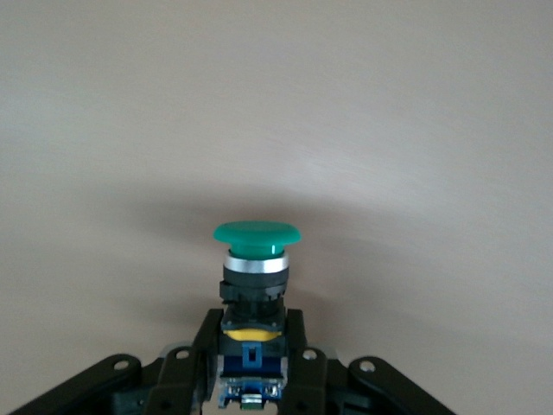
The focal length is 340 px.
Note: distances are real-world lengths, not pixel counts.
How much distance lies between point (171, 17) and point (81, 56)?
63mm

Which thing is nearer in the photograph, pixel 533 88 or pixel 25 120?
pixel 533 88

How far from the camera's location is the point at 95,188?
0.215m

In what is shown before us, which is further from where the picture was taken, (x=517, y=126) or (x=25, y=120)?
(x=25, y=120)

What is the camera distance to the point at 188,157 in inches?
8.23

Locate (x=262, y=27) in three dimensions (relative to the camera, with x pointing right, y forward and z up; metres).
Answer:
(-0.010, 0.202, 0.110)

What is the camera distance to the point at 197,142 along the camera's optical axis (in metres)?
0.208

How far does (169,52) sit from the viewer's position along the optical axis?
0.207m

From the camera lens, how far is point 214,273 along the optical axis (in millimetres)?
211

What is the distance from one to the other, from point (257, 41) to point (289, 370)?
0.181 meters

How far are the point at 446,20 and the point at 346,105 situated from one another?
0.247 ft

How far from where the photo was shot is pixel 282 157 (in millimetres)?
204

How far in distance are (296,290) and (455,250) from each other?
0.098 meters

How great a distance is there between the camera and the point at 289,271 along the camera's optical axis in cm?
20.7

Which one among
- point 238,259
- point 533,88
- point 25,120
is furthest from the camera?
point 25,120

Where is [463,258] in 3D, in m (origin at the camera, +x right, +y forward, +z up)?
(0.111, 0.199, -0.029)

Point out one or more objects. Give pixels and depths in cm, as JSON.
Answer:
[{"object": "button", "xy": [255, 260], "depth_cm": 13.6}]

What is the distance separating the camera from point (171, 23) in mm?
206
